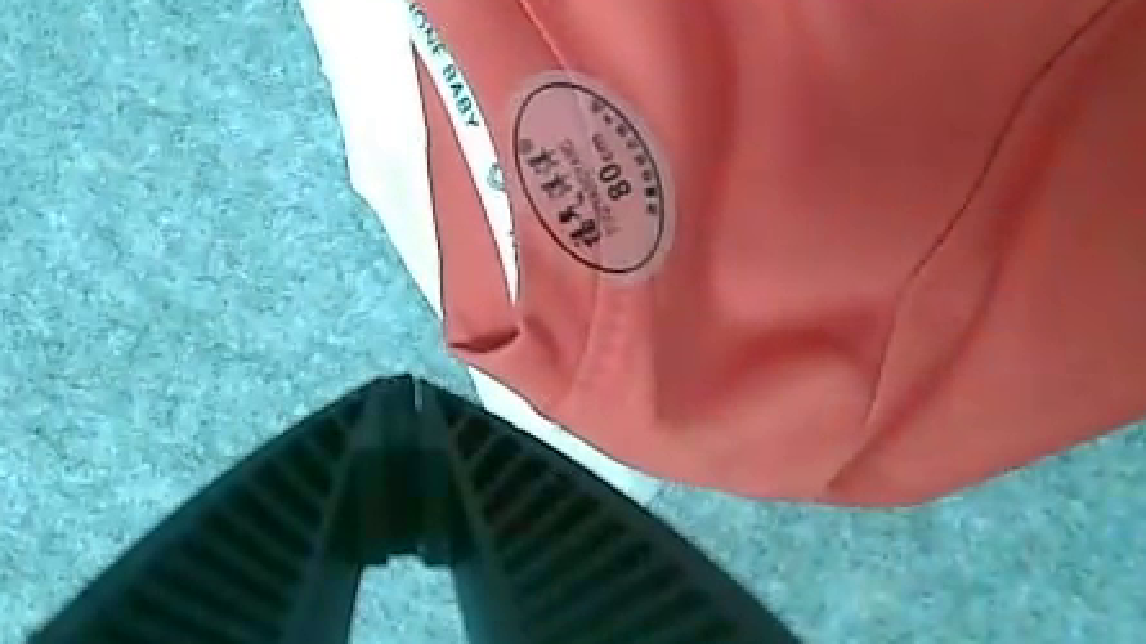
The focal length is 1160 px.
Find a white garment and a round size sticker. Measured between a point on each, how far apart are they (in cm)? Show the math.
White garment: pixel (366, 27), depth ≈ 22.8 cm
Round size sticker: pixel (588, 168), depth ≈ 18.9 cm
Difference in the image plane ≈ 5.0 cm
Depth difference = 22.8 − 18.9 = 3.9 cm
Straight-line distance = √(difference in the image plane² + depth difference²) = √(5.0² + 3.9²) = 6.3 cm
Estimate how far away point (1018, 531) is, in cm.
23.3
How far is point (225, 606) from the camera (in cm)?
9.5
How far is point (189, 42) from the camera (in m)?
0.263
